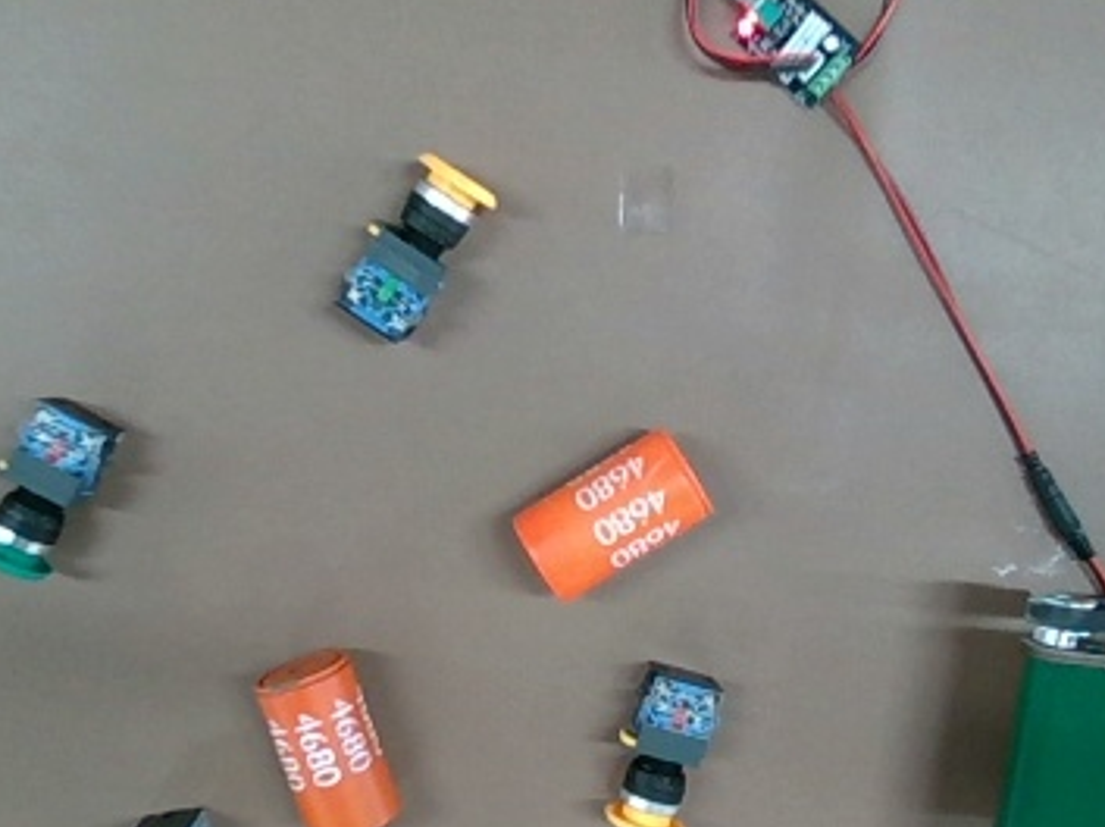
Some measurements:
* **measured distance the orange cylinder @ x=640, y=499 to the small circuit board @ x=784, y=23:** 22 cm
